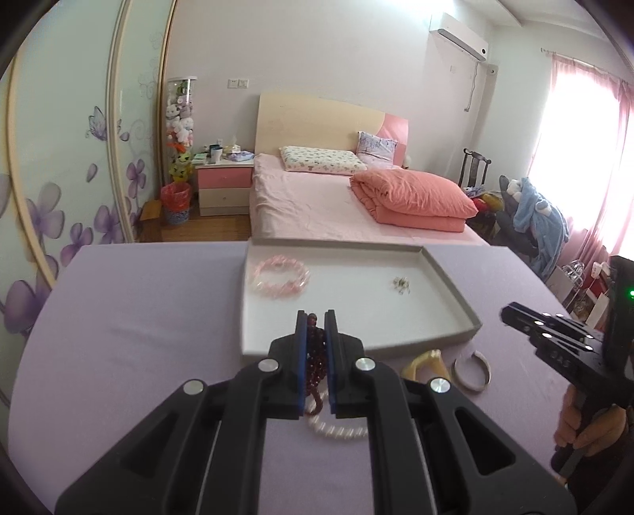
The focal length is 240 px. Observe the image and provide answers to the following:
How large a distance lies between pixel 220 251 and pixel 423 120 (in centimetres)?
269.6

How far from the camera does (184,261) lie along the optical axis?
34.9 centimetres

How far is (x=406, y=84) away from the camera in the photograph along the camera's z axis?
1.893 metres

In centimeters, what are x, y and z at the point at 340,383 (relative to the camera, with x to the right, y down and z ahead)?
(0.8, 3.9, 6.9)

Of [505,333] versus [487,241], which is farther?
[487,241]

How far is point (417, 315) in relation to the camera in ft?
1.105

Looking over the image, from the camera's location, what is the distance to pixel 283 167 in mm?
1760

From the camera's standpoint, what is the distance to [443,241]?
124.4cm

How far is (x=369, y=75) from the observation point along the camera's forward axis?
1.781 m

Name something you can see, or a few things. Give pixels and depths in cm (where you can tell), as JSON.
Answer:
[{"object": "pale bangle", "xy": [474, 370]}, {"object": "white pearl bracelet", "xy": [337, 430]}, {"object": "pink bead bracelet", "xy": [279, 276]}, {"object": "shallow grey tray", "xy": [456, 295], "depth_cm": 35.0}, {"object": "dark red bead necklace", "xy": [316, 357]}]

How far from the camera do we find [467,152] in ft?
6.745

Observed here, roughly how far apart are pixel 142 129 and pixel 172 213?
0.720 meters

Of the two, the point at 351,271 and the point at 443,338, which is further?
the point at 351,271

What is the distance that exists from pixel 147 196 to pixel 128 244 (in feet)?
5.301

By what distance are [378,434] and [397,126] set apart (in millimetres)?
2596

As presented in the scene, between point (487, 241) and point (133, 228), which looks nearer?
point (133, 228)

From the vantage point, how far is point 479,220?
7.013 ft

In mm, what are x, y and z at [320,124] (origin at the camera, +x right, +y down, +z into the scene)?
(41, -1192, 1928)
